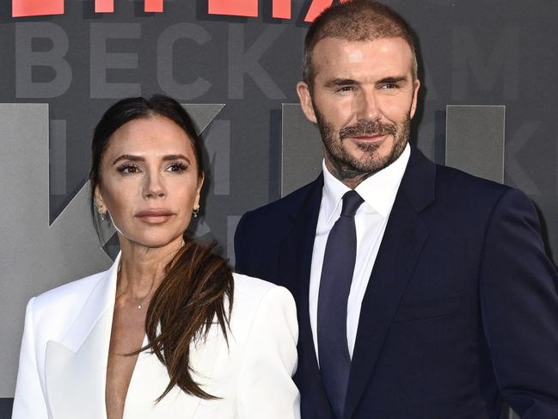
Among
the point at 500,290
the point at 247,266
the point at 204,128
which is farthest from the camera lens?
the point at 204,128

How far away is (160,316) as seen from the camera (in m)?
2.38

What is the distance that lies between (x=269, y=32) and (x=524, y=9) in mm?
1354

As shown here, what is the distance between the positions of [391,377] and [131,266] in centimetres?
88

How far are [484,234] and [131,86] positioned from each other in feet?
7.83

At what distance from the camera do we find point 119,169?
8.02 feet

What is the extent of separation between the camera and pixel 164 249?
2.50m

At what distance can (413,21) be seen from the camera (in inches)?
165

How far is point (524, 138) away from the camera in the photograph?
4262 millimetres

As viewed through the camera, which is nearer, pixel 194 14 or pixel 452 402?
pixel 452 402

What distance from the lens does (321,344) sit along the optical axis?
2420 mm

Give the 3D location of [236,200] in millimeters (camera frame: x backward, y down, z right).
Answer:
(-4183, -45, -220)

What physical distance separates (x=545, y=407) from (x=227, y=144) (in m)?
2.33

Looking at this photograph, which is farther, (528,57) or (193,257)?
(528,57)

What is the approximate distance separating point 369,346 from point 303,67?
105cm

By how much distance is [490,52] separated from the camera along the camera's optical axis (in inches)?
167

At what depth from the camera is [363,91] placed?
255 cm

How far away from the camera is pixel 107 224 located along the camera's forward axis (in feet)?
13.9

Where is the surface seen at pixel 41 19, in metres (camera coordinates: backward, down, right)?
(-4.18, -0.99, -1.24)

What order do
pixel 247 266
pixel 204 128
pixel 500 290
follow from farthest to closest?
pixel 204 128 → pixel 247 266 → pixel 500 290

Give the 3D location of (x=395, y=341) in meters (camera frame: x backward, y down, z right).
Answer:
(-2.37, 0.39, 0.35)

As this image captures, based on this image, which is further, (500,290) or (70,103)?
(70,103)

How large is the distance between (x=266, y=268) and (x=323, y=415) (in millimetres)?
610
